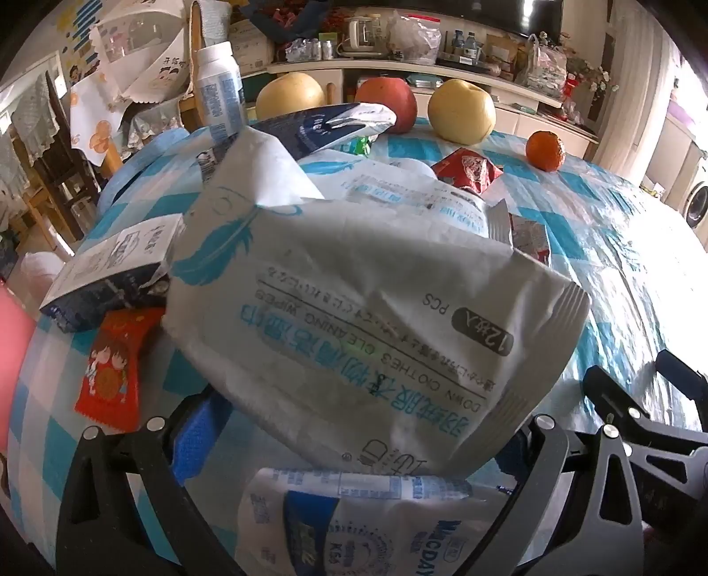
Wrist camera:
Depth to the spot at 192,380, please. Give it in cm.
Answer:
11 centimetres
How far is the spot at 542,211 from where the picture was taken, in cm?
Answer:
19 centimetres
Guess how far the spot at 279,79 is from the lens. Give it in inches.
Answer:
9 inches
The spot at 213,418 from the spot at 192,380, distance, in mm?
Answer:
43 millimetres
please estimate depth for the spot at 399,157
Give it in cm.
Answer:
23 centimetres
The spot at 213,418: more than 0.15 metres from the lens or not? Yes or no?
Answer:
No
